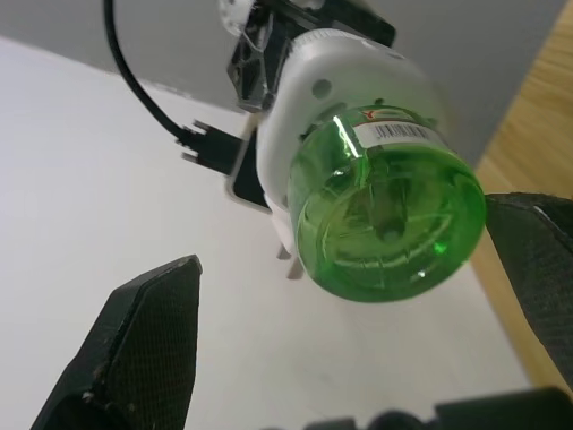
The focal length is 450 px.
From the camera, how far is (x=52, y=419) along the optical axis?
63 mm

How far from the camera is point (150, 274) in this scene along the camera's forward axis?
0.094 meters

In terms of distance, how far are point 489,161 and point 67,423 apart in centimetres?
53.1

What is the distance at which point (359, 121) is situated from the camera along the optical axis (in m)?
0.109

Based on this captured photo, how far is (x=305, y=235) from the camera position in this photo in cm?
11.0

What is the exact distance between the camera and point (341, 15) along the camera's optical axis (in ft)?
0.598

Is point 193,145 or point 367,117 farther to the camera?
point 193,145

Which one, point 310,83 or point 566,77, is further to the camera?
point 566,77

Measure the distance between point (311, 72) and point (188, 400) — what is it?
8.2 cm

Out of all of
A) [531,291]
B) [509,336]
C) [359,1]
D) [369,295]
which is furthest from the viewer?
[509,336]

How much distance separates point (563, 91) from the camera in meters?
0.426

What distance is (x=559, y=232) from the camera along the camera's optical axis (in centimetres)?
7.3

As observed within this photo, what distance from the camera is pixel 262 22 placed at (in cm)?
16.7

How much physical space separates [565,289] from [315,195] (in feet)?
0.180

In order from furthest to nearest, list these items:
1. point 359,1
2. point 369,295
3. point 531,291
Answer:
point 359,1
point 369,295
point 531,291

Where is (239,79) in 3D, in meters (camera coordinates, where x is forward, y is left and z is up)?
(0.191, 0.020, 0.057)

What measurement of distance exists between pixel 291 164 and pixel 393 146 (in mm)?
39

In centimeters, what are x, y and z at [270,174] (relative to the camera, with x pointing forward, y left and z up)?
(13.3, 0.5, 1.2)

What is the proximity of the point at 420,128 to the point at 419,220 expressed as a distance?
0.072ft

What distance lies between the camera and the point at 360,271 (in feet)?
0.377

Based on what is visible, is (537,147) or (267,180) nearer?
(267,180)

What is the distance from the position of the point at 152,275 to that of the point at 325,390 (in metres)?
0.211

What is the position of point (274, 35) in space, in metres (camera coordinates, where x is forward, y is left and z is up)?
(0.155, 0.004, 0.062)
